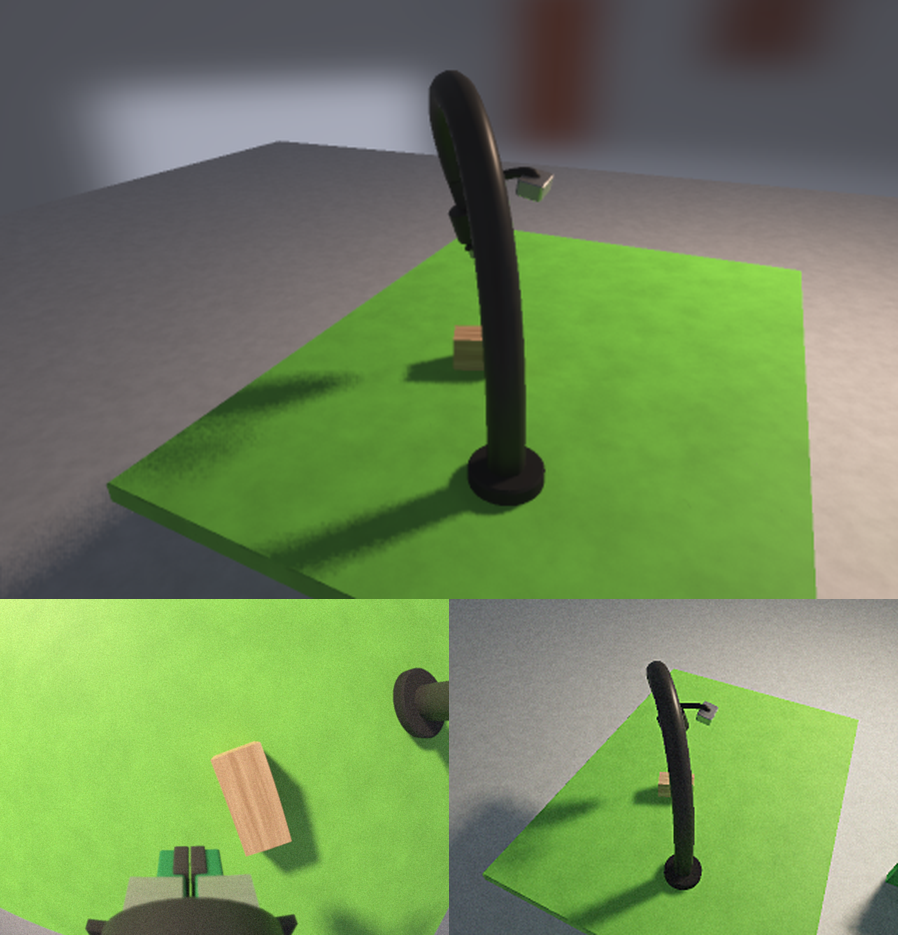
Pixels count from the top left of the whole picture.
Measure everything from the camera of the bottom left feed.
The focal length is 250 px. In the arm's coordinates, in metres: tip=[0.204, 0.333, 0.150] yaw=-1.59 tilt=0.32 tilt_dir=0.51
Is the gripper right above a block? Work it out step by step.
Block: pixel (252, 798)
Going straight down, the gripper lands at: (210, 798)
Error right in the image ~ 0.042 m
Error up in the image ~ 0.014 m
Image right, in the arm's axes = (cos(yaw), sin(yaw)) = (cos(-1.59), sin(-1.59)) = (-0.019, -1.000)
Image up, in the arm's axes = (-sin(yaw), cos(yaw)) = (1.000, -0.019)
Move = error right * image right + error up * image up = 0.042 * (-0.019, -1.000) + 0.014 * (1.000, -0.019) = (0.013, -0.042) m
Target = tip + move = (0.204, 0.333) + (0.013, -0.042) = (0.217, 0.291) m
Length of the move = sqrt(0.013**2 + (-0.042)**2) = 0.044 m
Lined up (within 0.02 m)? 0.044 >= 0.02, so no
